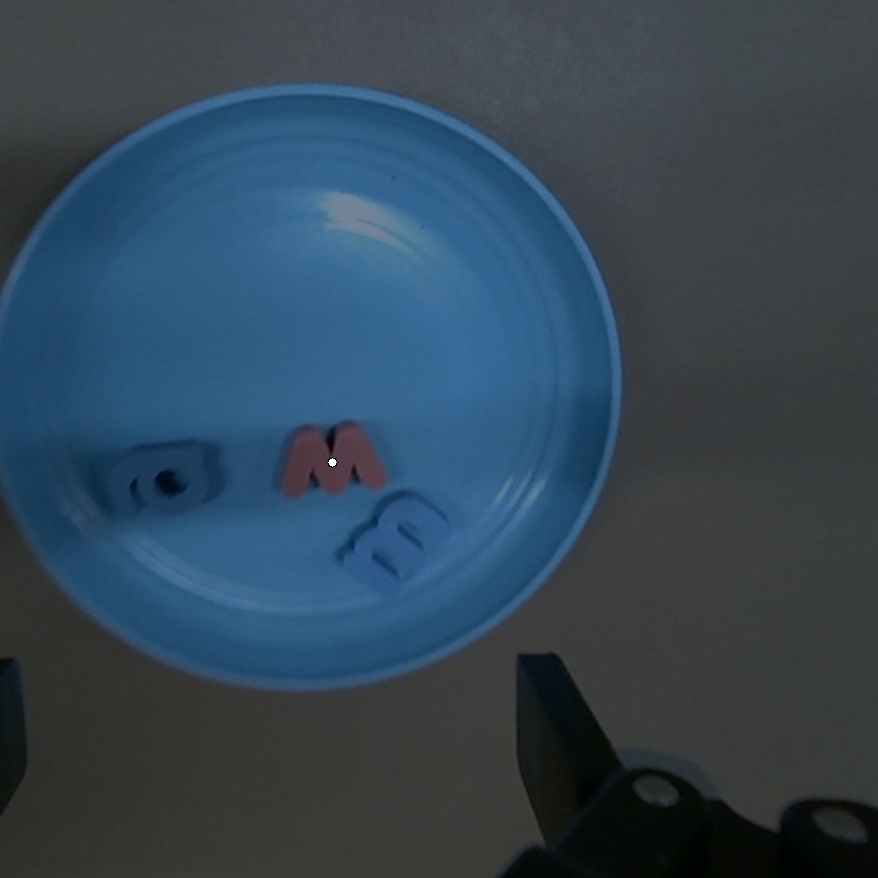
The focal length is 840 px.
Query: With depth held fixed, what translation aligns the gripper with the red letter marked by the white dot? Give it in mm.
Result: Right: 14 millimetres, up: 12 millimetres
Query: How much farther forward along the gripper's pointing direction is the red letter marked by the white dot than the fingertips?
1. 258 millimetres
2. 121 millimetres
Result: 2
